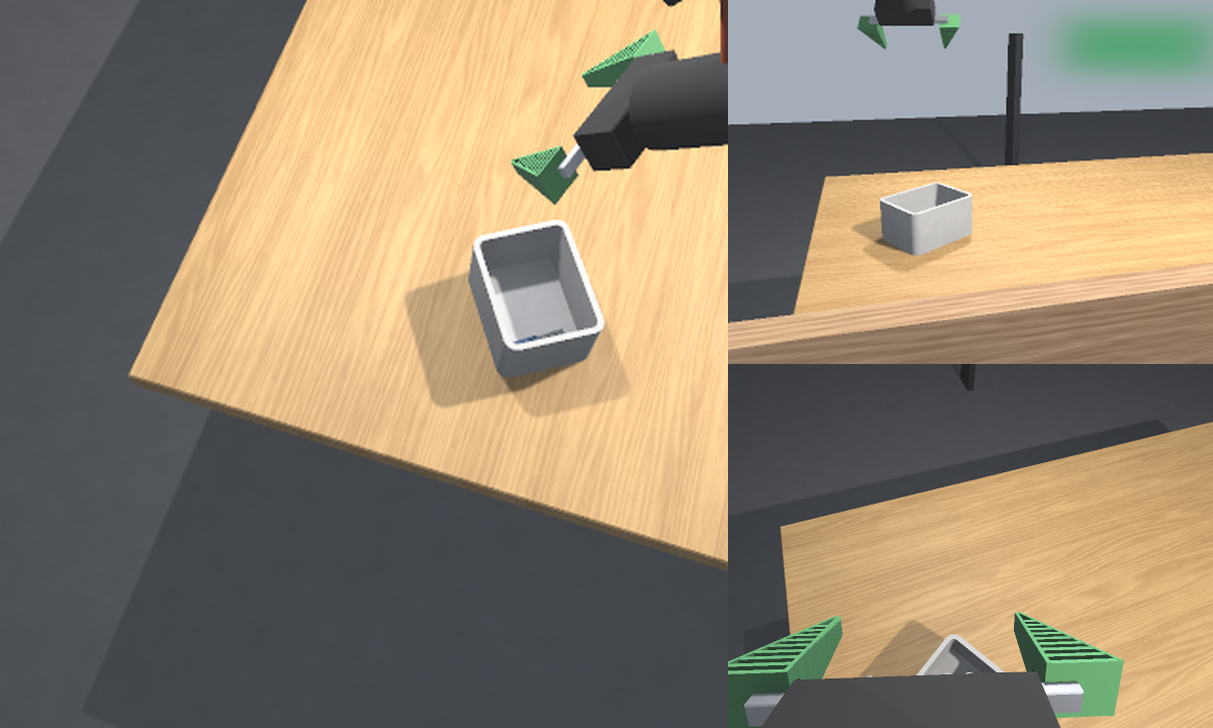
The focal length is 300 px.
sensor-to-pixel (979, 520) distance: 59 centimeters
pixel (977, 471) observed depth: 150 centimeters
pixel (869, 413) depth: 166 centimeters
pixel (990, 719) depth (from camera): 8 centimeters
more remote of pixel (1133, 475) and pixel (935, 635): pixel (1133, 475)
depth of pixel (1042, 517): 60 centimeters
